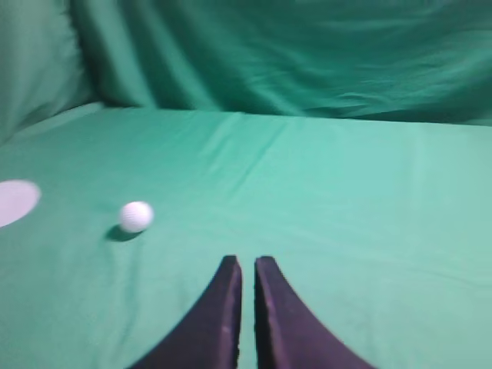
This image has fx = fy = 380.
Width-wise, the dimpled white ball comes in at 41 millimeters.
